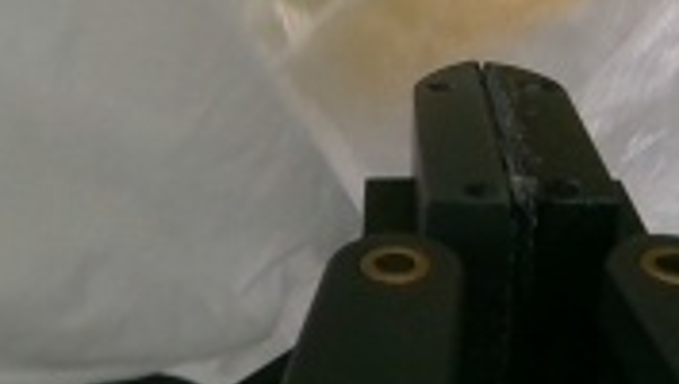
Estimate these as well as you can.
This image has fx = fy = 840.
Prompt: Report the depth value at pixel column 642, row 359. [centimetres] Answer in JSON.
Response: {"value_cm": 6.6}

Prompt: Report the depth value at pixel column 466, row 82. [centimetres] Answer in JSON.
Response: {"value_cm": 11.6}

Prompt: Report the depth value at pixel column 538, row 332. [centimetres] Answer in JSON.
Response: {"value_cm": 8.4}

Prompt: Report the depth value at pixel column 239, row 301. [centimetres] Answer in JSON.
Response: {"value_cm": 19.6}

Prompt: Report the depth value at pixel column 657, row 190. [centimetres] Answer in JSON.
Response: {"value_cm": 23.1}

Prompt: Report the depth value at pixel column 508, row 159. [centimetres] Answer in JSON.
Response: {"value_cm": 8.9}

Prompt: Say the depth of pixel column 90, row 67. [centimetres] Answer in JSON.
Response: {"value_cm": 19.0}

